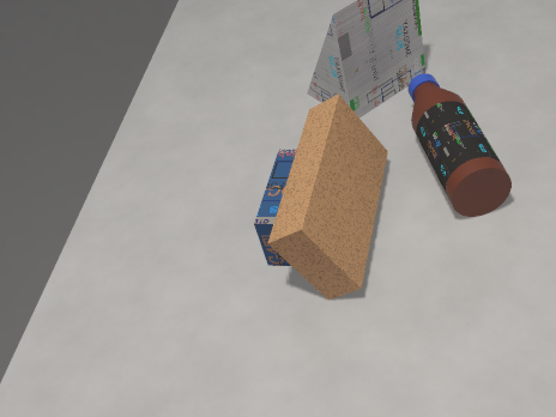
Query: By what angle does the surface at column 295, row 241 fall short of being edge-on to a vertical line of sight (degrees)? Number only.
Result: 0
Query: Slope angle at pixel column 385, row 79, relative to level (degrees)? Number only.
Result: 90
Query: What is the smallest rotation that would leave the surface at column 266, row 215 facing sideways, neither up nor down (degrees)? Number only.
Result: 90
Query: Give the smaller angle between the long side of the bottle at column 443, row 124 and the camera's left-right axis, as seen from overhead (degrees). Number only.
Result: 80
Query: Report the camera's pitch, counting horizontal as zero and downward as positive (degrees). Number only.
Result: 42
